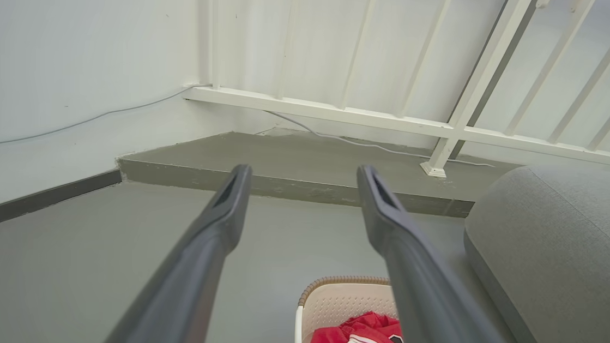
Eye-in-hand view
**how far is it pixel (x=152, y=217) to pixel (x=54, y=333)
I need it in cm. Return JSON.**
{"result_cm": 28.5}

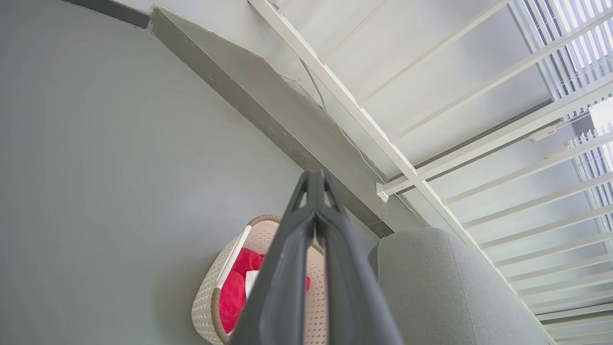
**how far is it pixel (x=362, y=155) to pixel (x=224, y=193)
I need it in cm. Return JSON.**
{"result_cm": 70.3}

